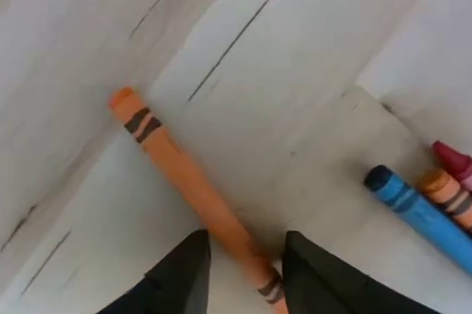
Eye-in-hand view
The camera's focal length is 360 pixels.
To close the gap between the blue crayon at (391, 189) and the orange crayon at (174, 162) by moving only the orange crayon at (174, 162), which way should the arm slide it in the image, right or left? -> Right.
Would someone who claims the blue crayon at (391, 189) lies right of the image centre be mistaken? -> No.
